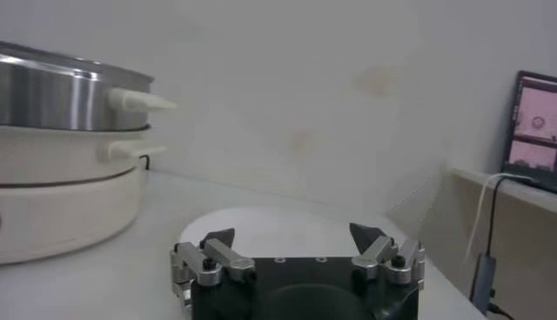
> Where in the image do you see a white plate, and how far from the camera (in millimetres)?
[287, 229], 504 mm
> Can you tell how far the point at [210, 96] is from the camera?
702 mm
